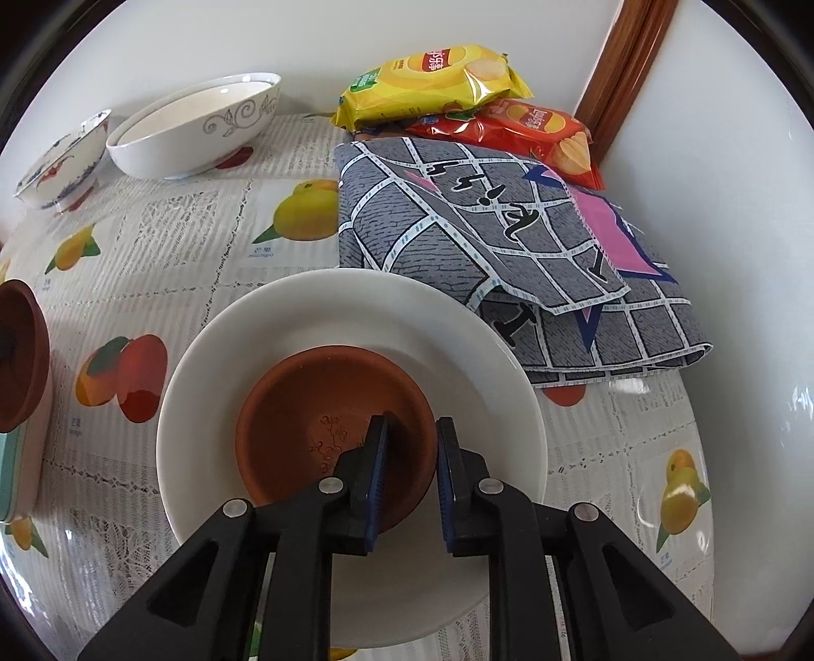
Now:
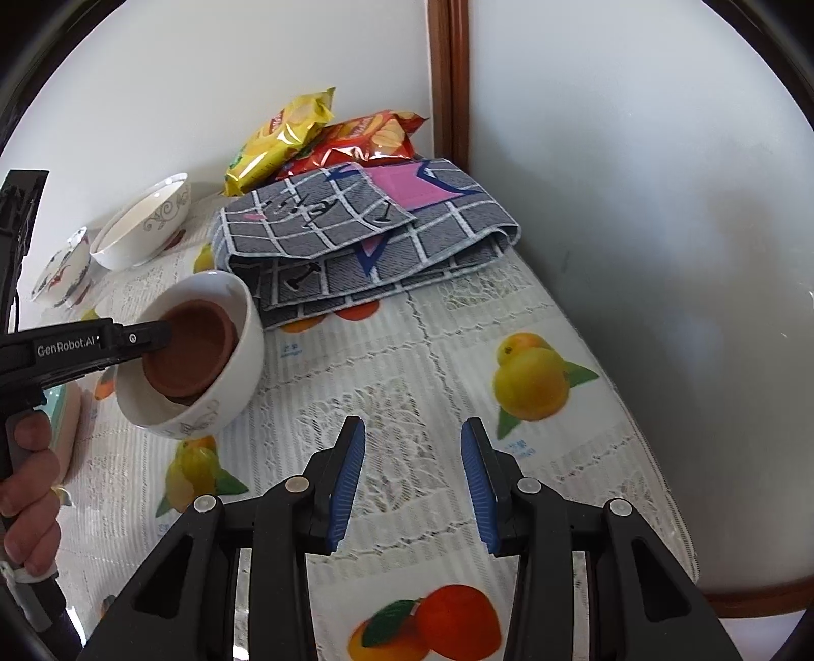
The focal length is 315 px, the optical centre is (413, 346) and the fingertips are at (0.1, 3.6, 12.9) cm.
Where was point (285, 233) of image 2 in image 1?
[493, 240]
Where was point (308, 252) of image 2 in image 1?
[547, 301]
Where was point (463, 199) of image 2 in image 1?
[666, 285]
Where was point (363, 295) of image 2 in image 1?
[578, 375]
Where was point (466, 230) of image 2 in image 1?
[682, 337]
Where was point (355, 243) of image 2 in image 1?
[589, 305]
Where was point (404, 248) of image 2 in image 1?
[620, 327]
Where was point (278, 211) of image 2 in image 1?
[457, 189]
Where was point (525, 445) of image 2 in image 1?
[668, 556]
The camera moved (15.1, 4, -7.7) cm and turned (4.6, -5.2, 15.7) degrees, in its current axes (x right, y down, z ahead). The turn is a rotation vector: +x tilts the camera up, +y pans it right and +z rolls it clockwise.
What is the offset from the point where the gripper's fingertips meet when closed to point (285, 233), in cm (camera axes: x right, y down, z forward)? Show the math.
Same point in image 1: (493, 240)
Lens distortion: too large to triangulate
Depth ≈ 23.9 cm
Right of the camera ≈ -10.9 cm
Down from the camera ≈ -9.7 cm
From the fingertips = (right, down, depth) - fingertips = (-10.9, -9.7, 23.9) - (0.1, 3.6, 12.9) = (-11.0, -13.3, 11.0) cm
Is that point where the fingertips would close? no
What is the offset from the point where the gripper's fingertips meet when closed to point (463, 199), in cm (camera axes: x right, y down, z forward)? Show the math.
Same point in image 1: (666, 285)
Lens distortion: too large to triangulate
Depth ≈ 24.6 cm
Right of the camera ≈ 4.3 cm
Down from the camera ≈ -12.6 cm
From the fingertips = (right, down, depth) - fingertips = (4.3, -12.6, 24.6) - (0.1, 3.6, 12.9) = (4.2, -16.2, 11.7) cm
Is that point where the fingertips would close? no
